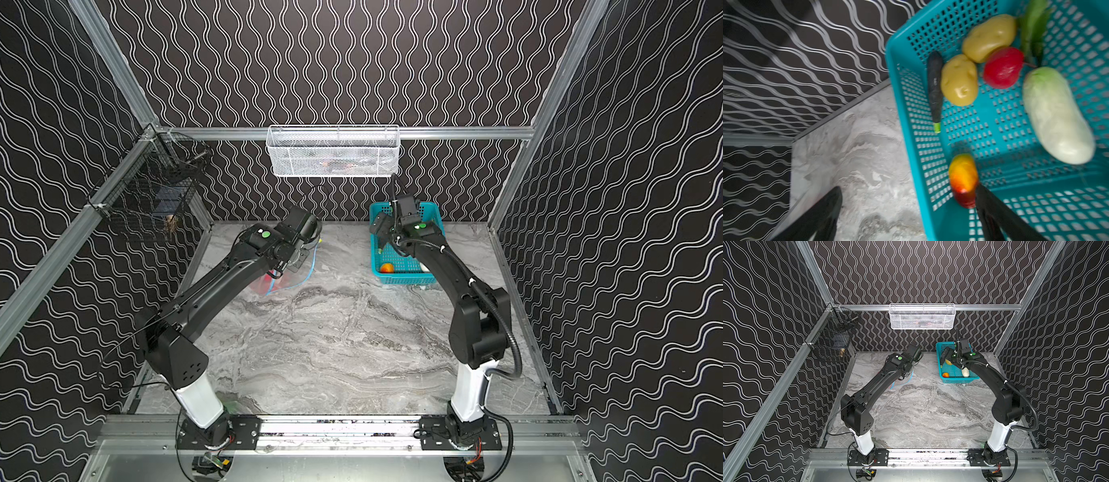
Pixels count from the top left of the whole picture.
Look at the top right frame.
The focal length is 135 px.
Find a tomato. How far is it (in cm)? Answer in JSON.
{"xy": [1003, 68], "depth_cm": 20.8}
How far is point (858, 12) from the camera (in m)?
0.256
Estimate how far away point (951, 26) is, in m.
0.265
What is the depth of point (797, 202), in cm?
51.3
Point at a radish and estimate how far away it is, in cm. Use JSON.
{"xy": [1057, 116], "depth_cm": 17.6}
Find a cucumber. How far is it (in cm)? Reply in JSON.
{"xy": [935, 87], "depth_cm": 28.4}
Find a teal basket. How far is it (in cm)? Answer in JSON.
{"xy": [911, 100], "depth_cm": 26.3}
